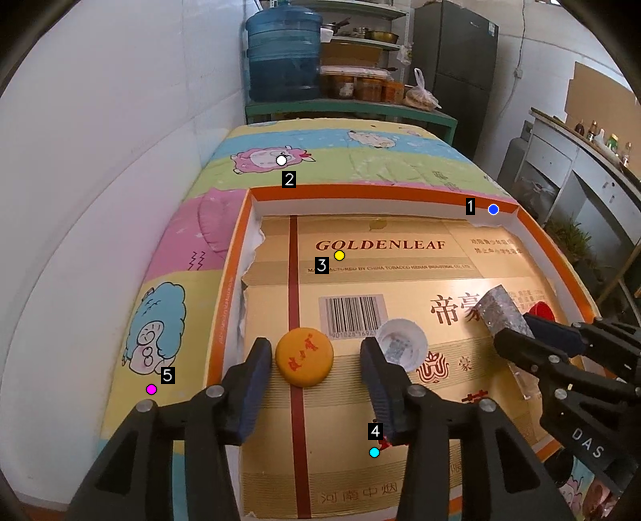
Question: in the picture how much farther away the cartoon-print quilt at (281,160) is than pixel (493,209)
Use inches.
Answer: 4.1 inches

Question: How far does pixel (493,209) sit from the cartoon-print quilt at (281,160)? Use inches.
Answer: 11.1 inches

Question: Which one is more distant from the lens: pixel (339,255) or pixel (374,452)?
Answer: pixel (339,255)

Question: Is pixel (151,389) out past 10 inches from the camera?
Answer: no

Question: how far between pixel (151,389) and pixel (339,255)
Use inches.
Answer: 6.3 inches

